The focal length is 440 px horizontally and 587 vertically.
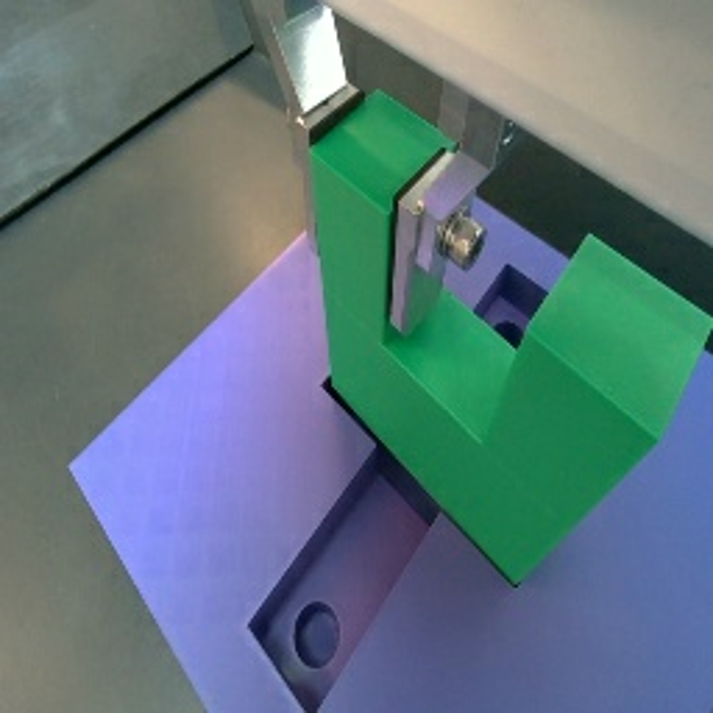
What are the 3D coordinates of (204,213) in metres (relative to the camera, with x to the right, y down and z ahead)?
(-0.113, -0.084, 0.340)

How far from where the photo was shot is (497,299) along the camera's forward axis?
9.70 inches

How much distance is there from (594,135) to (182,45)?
0.438m

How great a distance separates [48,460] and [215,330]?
0.413 ft

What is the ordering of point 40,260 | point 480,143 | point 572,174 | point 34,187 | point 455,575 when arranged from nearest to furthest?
point 480,143, point 455,575, point 572,174, point 40,260, point 34,187

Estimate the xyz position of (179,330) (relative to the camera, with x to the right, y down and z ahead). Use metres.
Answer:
(-0.113, -0.013, 0.291)

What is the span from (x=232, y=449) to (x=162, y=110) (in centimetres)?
31.7

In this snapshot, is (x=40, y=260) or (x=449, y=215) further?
(x=40, y=260)

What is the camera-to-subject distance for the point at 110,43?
0.376 m

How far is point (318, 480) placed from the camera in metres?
0.185

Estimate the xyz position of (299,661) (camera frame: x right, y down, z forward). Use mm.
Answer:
(-20, 92, 174)

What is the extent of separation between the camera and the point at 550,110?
6.8 centimetres

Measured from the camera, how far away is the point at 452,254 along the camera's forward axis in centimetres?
11.5

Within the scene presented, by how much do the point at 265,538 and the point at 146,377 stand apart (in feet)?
0.478

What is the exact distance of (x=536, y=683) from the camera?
14.9cm

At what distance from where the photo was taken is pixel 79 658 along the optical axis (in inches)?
8.14

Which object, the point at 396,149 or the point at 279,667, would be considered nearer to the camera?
the point at 396,149

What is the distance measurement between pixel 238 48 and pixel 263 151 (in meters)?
0.125

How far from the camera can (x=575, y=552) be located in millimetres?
168

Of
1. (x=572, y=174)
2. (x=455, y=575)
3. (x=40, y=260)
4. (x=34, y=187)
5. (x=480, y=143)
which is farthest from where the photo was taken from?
(x=34, y=187)

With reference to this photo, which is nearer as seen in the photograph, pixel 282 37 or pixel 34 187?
pixel 282 37

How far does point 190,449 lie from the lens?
0.193m

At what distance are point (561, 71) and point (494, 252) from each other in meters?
0.181
